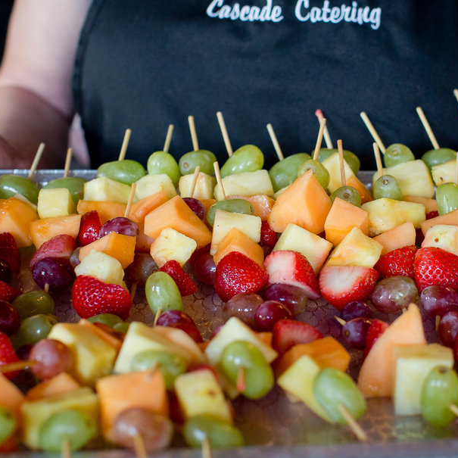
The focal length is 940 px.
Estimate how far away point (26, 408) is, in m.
0.352
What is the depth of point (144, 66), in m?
0.546
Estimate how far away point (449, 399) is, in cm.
36.4
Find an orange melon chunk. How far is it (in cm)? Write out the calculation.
Position in the image: (385, 354)
Opposite edges: (364, 395), (417, 306)
Apparent size = √((417 - 364)² + (395 - 306)²) = 104 px
Real size ≈ 4.3 cm
Distance from the camera = focal length · real size / apparent size = 940 · 4.3 / 104 = 38.9 cm
